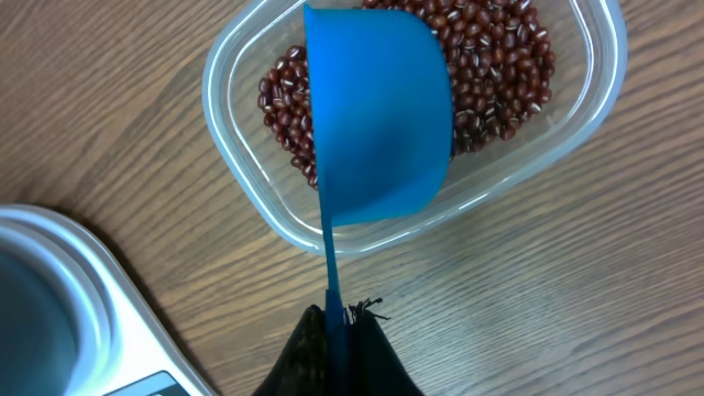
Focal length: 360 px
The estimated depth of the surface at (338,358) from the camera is 0.073 metres.
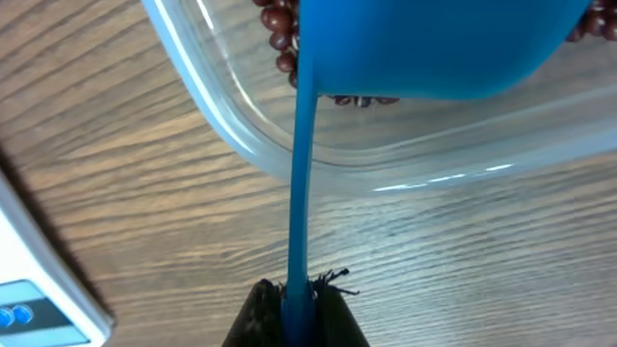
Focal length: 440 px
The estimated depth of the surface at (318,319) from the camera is 0.082 metres.
